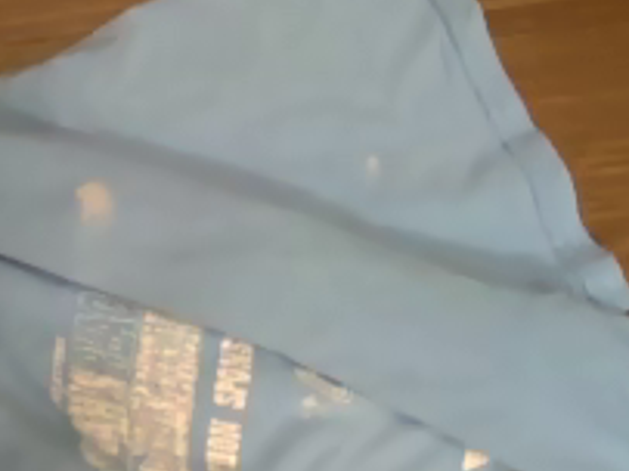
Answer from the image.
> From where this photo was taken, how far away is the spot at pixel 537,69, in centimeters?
43.8 cm or so.
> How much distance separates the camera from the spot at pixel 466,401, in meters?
About 0.409 m from the camera.
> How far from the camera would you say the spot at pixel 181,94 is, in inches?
15.5 in.
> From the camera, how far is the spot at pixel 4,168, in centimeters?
I'd estimate 35.1 cm.
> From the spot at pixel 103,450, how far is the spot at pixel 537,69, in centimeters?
23.2 cm
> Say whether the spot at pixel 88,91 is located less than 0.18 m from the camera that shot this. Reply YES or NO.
NO
